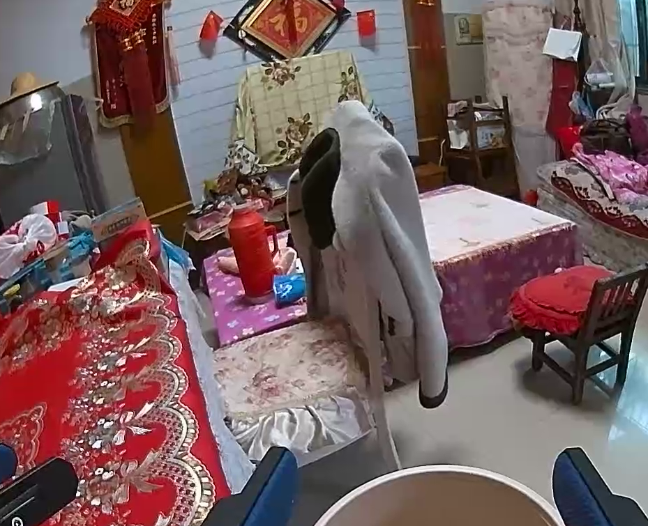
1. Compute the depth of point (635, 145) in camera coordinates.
2.02 m
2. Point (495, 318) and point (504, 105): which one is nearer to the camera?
point (495, 318)
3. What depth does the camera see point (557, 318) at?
1.20 m
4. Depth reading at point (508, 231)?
1.65 m
